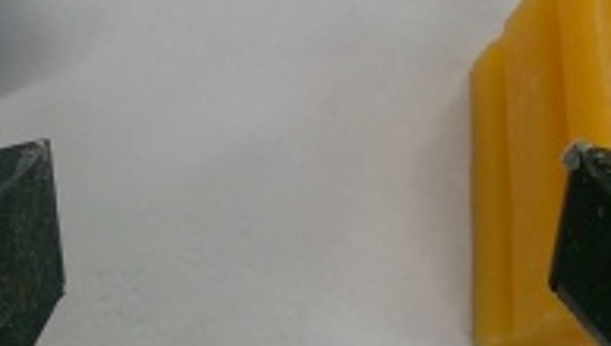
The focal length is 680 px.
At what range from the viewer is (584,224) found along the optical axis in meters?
0.10

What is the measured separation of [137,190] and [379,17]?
113 millimetres

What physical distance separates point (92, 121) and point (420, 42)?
12.1cm

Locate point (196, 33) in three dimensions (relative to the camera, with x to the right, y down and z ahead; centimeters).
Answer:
(-3.8, -4.8, 23.5)

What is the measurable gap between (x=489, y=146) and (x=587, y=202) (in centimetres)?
12.7

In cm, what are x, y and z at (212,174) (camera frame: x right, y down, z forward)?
(-2.9, 0.1, 21.1)

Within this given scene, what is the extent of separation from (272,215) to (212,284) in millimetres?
29

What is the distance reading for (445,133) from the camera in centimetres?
23.9

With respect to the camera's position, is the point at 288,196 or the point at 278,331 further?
the point at 288,196

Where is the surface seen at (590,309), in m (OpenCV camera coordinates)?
(0.040, 0.020, 0.099)

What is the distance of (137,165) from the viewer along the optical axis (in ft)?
0.68

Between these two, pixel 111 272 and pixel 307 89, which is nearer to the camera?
pixel 111 272

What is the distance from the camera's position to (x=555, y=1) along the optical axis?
7.92 inches

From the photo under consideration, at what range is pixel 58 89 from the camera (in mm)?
213

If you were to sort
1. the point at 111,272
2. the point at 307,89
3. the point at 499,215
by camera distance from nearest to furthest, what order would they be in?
the point at 111,272 → the point at 499,215 → the point at 307,89

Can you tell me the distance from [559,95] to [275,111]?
87mm

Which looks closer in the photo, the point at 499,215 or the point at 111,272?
the point at 111,272

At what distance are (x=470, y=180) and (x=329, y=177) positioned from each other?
0.05 meters

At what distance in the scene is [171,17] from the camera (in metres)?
0.23

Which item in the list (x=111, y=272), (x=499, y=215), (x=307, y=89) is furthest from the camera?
(x=307, y=89)

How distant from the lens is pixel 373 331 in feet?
0.66

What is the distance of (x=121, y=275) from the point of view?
191 millimetres

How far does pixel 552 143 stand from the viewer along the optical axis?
186 mm
